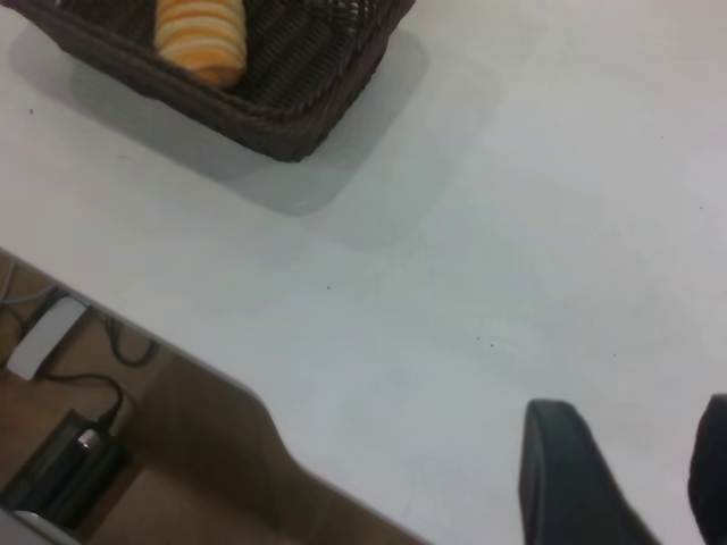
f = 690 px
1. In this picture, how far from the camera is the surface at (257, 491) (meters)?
1.276 m
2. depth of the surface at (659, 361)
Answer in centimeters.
44.2 cm
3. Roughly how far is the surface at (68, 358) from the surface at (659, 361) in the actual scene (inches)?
48.8 in
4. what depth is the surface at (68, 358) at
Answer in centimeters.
140.6 cm
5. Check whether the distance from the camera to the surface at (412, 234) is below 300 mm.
No
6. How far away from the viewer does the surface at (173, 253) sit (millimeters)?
475 mm
